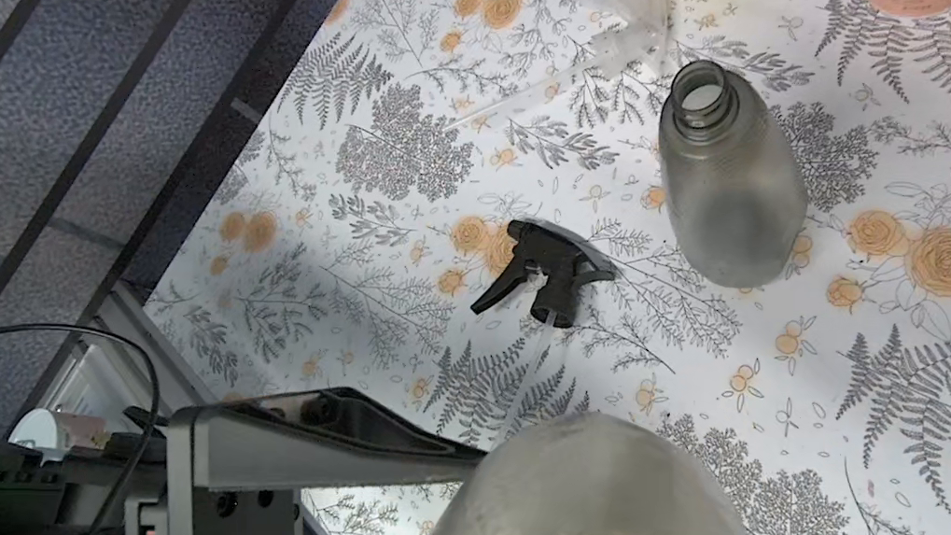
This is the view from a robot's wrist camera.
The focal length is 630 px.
How wide does the bottle at [734, 185] measure? A rough figure will do. Answer in a sentence.
Answer:
The width across the bottle at [734, 185] works out to 7 centimeters.
If you measured from the camera, would the black spray nozzle or the bottle at [734, 185] be closer? Answer in a sentence.
Answer:
Between the black spray nozzle and the bottle at [734, 185], the one closer to the camera is the bottle.
